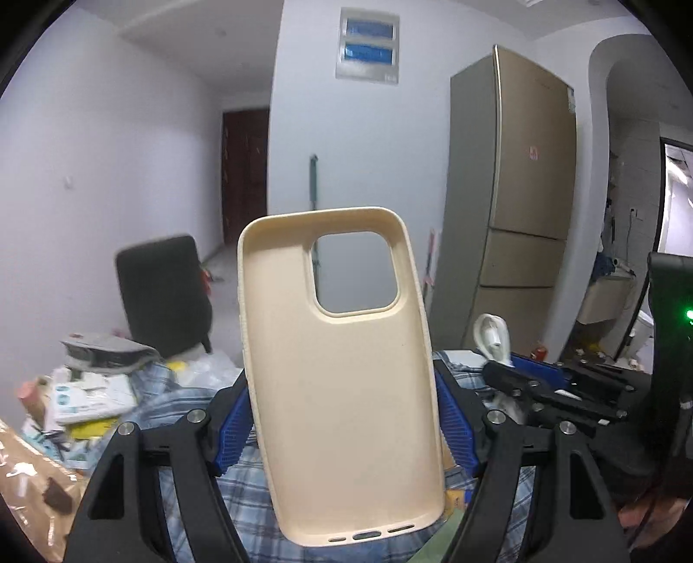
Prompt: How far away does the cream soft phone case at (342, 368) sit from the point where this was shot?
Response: 9.8 cm

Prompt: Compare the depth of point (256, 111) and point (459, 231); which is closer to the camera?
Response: point (459, 231)

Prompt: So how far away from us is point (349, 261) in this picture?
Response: 144.1 cm

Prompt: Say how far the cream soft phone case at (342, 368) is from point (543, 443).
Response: 8.2 cm

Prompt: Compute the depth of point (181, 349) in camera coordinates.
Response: 101.0 cm

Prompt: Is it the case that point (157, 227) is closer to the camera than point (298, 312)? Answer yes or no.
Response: no

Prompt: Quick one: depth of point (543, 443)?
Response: 6.1 cm

